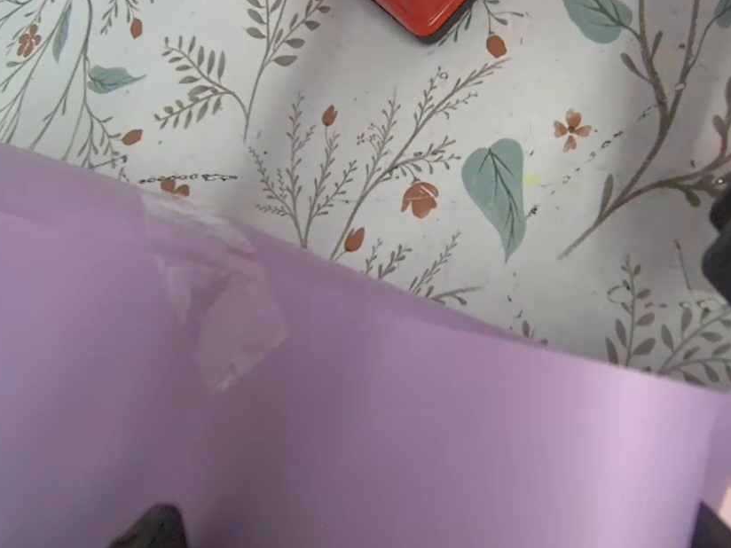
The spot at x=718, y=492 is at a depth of 103 millimetres.
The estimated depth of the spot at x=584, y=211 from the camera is 153 millimetres.
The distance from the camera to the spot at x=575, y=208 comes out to 155 millimetres.
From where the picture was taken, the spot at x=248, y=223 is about 206 millimetres away.
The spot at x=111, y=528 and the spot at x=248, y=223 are 114 millimetres apart.
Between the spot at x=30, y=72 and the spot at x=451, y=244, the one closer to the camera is the spot at x=451, y=244.
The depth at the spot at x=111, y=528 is 105 millimetres.
